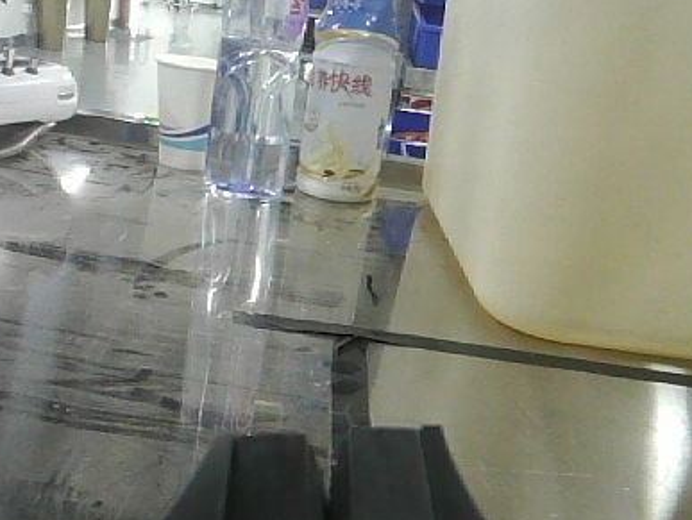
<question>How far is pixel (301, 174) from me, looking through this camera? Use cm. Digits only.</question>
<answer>68.3</answer>
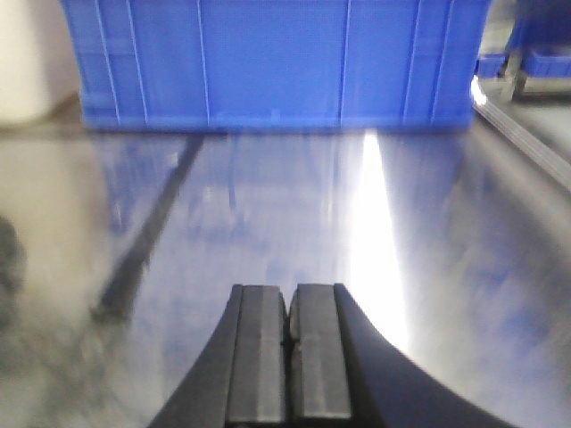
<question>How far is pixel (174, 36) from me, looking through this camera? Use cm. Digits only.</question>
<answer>43.6</answer>
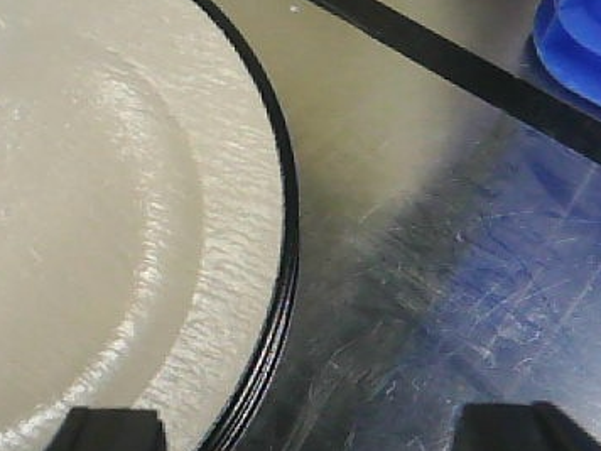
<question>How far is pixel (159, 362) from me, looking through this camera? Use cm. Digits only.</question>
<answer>25.7</answer>
